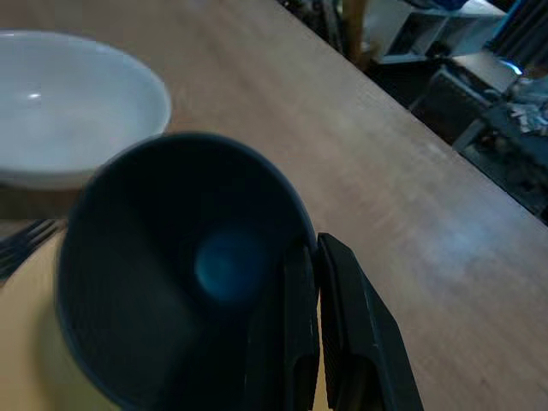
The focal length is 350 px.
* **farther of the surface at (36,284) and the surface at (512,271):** The surface at (512,271)
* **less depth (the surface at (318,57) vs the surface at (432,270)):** The surface at (432,270)
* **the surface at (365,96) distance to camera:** 463 mm
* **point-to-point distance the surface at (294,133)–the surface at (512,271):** 252 mm
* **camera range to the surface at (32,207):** 215 mm
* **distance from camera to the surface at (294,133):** 358 mm
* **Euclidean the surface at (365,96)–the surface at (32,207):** 397 mm
